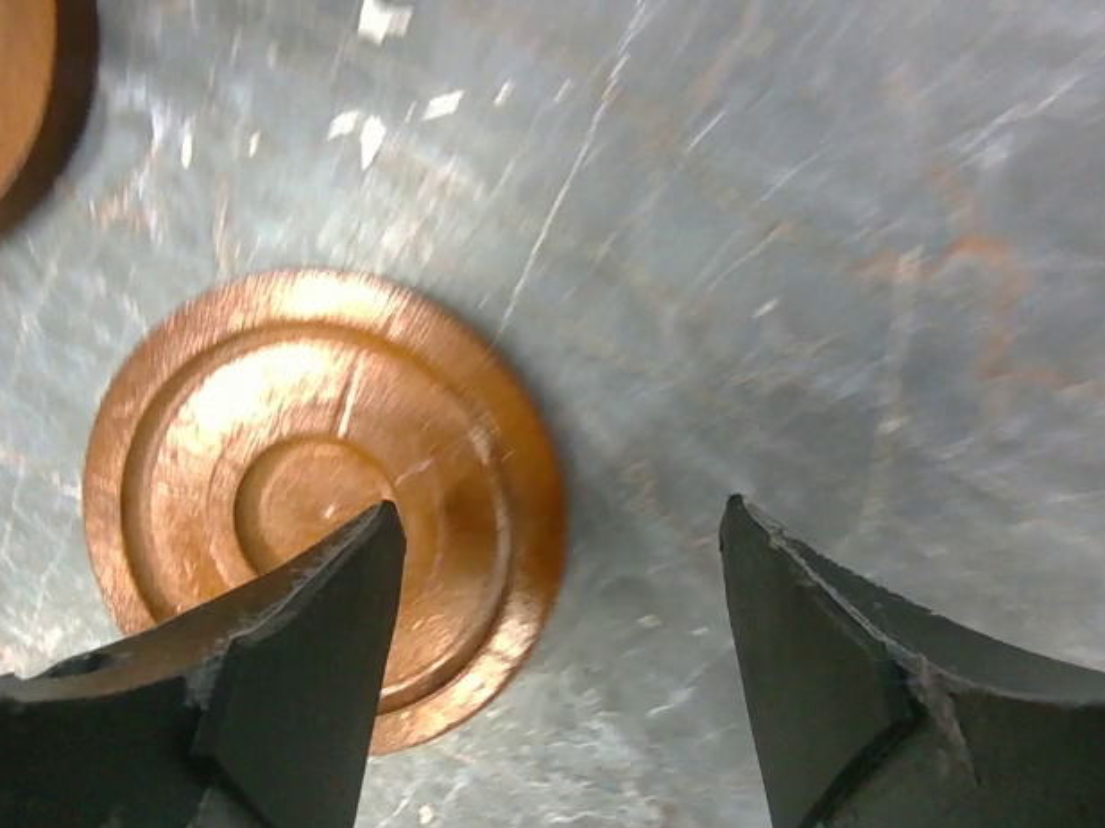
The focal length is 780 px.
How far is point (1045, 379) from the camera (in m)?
0.161
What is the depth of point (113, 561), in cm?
17.6
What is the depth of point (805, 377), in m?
0.165
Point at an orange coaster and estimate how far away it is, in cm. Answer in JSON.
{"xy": [312, 398], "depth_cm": 16.9}
